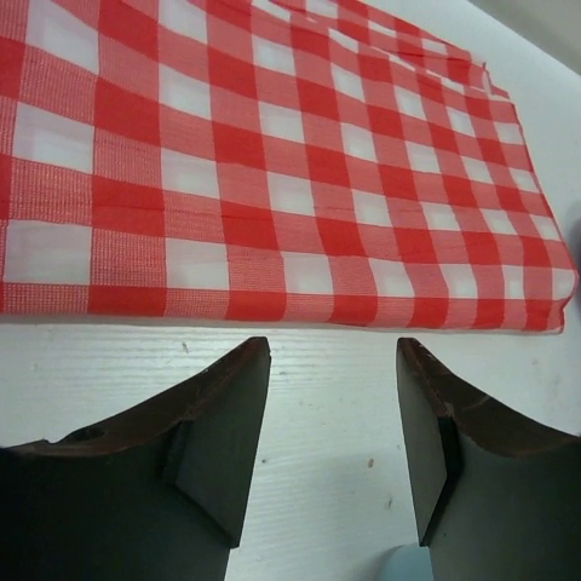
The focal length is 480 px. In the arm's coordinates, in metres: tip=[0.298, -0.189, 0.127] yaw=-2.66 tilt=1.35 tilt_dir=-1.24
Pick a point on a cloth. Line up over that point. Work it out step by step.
Cloth: pixel (237, 160)
Going straight down, the gripper lands at: (229, 402)
Gap right in the image ≈ -0.008 m
Gap up in the image ≈ 0.143 m
Image right, in the arm's axes = (cos(yaw), sin(yaw)) = (cos(-2.66), sin(-2.66)) = (-0.886, -0.463)
Image up, in the arm's axes = (-sin(yaw), cos(yaw)) = (0.463, -0.886)
Move = gap right * image right + gap up * image up = -0.008 * (-0.886, -0.463) + 0.143 * (0.463, -0.886) = (0.073, -0.123) m
Goal = tip + move = (0.298, -0.189) + (0.073, -0.123) = (0.371, -0.312) m
Distance to move = sqrt(0.073^2 + (-0.123)^2) = 0.143 m
Lined up before moving (within 0.02 m)? 0.143 >= 0.02, so no
